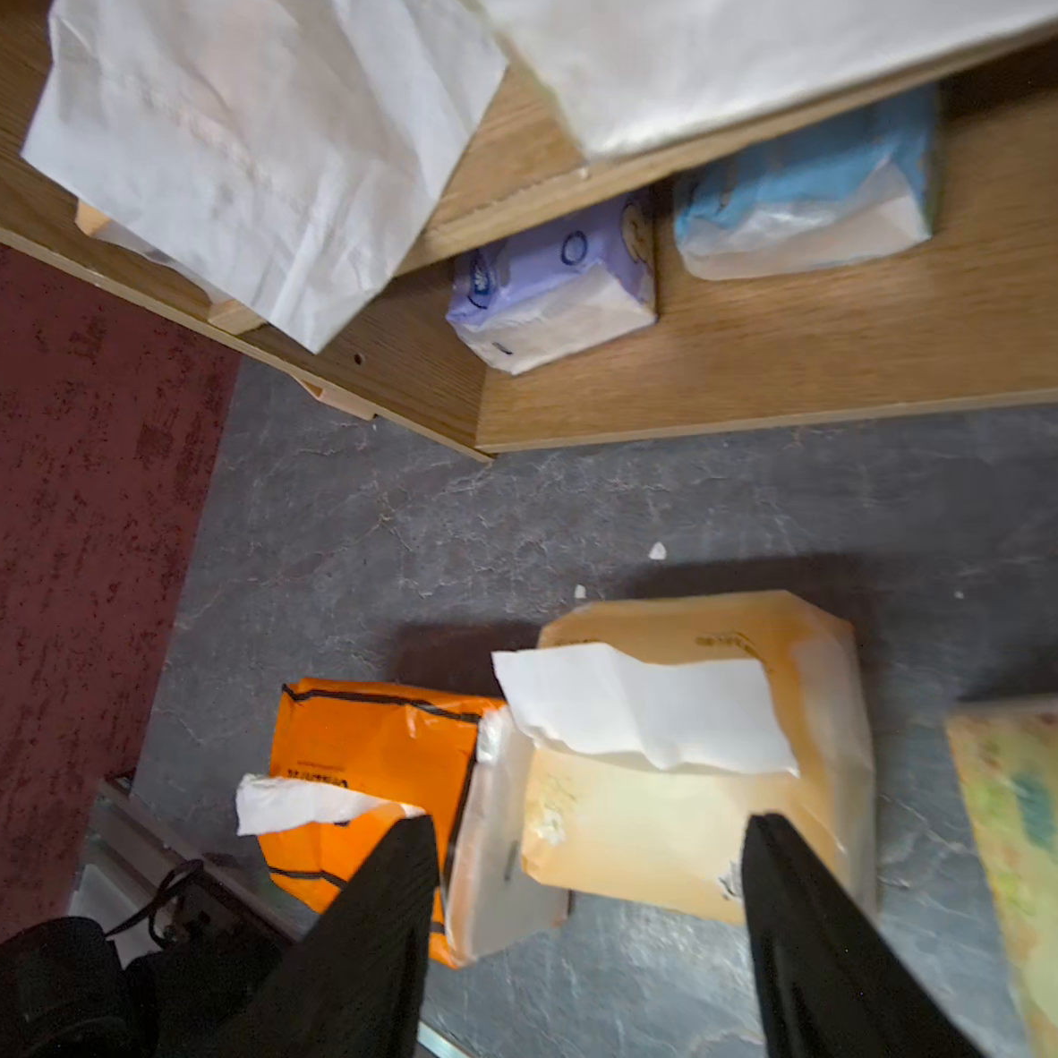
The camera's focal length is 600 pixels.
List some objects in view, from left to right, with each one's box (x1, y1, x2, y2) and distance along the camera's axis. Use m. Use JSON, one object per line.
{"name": "white paper sheet", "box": [235, 774, 423, 836], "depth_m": 0.286}
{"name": "purple tissue pack", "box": [448, 190, 656, 374], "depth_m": 0.271}
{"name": "white paper sheet", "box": [493, 643, 798, 774], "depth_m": 0.220}
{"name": "beige tissue pack", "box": [496, 592, 875, 924], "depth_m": 0.202}
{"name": "blue tissue pack", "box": [673, 85, 938, 279], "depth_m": 0.206}

